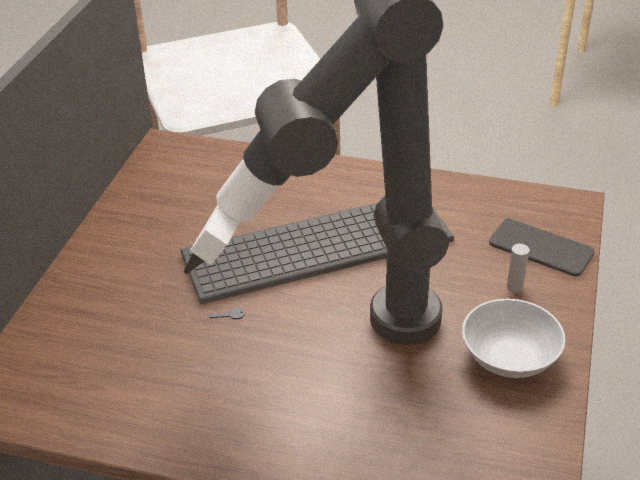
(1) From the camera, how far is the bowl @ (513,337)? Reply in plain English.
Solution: It's about 1.44 m away.
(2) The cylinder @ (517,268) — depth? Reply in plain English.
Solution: Estimated at 1.49 m.
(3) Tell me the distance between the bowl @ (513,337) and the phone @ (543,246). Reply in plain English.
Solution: About 0.22 m apart.
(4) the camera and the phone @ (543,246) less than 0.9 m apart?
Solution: No.
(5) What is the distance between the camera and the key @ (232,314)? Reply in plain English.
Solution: It's roughly 1.49 m from the lens.
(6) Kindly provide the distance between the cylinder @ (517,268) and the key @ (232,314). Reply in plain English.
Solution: roughly 0.44 m
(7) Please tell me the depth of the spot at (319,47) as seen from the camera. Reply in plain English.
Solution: It's 3.42 m away.
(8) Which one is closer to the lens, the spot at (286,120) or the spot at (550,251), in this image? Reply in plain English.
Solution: The closer one is the spot at (286,120).
